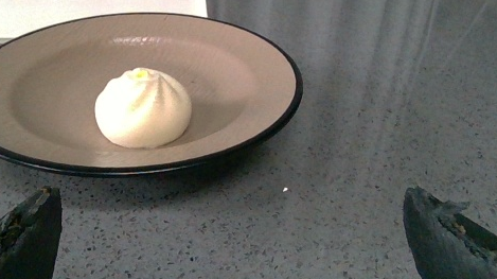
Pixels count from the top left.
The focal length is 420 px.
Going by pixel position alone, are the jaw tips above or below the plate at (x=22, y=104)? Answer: Below.
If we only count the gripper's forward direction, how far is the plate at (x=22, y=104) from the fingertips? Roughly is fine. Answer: 17 cm.
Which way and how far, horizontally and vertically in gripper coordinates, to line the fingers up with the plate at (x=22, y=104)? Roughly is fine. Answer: 12 cm left; 7 cm down.
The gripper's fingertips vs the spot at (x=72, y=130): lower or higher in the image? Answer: Lower.
